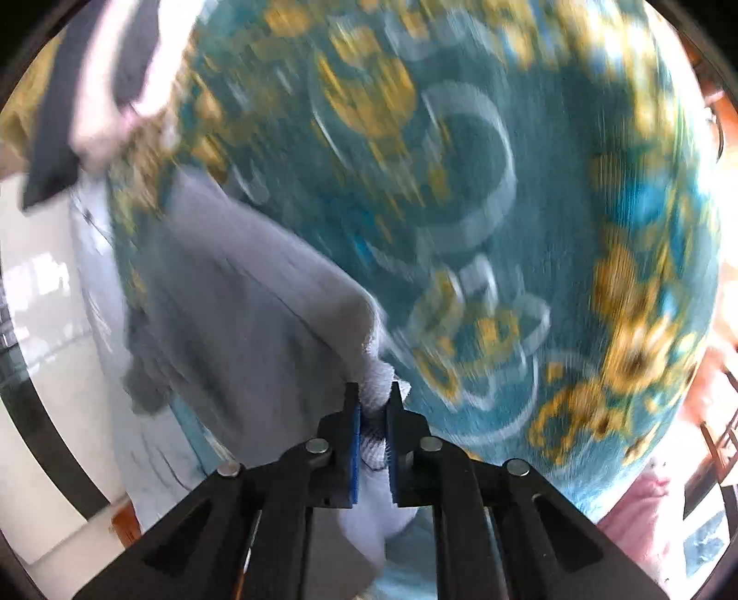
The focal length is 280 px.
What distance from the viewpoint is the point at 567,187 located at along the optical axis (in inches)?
3.27

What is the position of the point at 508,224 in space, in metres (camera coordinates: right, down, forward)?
(0.057, -0.037, 0.101)

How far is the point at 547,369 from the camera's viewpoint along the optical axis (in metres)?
0.113

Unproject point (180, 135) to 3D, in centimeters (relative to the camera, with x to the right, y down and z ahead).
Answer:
(-16.6, -15.9, 17.3)

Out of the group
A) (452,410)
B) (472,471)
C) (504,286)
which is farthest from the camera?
(452,410)

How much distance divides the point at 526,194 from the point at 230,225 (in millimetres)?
162

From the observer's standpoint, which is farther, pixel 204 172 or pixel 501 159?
pixel 204 172

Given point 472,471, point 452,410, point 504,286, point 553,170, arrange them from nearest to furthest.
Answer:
point 472,471
point 553,170
point 504,286
point 452,410

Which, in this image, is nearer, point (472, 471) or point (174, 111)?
point (472, 471)

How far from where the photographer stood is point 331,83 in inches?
4.22

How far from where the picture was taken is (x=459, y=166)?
10.1cm

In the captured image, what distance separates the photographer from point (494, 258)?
109 millimetres

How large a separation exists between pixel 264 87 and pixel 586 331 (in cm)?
21.7

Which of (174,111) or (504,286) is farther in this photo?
(174,111)

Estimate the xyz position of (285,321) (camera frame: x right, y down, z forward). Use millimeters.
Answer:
(-45, 4, 151)

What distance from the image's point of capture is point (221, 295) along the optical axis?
0.570 ft

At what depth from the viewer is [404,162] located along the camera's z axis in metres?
0.110

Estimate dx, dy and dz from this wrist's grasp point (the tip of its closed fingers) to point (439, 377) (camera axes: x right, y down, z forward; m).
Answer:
(0.036, -0.004, 0.013)

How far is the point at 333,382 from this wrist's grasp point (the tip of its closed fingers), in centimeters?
2.2

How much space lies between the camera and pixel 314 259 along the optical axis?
0.136 meters

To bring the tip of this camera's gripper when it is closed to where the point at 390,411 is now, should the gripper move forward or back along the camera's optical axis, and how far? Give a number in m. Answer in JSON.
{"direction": "back", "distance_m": 0.032}

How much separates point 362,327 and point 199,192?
15.9 cm

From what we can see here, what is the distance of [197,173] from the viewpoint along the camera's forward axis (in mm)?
175

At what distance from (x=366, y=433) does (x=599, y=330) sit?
0.112 metres

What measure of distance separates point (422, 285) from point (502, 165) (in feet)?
0.212

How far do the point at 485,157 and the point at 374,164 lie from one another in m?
0.050

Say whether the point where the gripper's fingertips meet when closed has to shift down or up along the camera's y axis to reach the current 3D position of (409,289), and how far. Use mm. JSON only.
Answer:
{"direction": "up", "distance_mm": 48}
